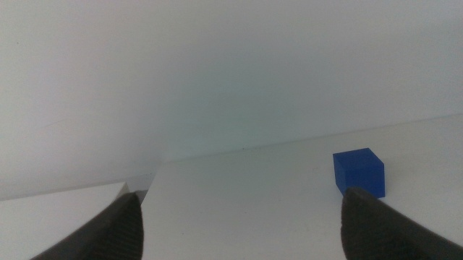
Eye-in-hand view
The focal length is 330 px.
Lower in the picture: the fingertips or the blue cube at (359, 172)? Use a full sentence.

The fingertips are lower in the picture.

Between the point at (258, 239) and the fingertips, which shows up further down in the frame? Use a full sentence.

In the frame, the point at (258, 239) appears further down.

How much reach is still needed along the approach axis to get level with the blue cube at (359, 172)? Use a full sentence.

The fingertips would come level with the blue cube at (359, 172) after a forward move of 10.8 in.

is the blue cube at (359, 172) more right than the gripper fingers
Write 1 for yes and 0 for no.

1

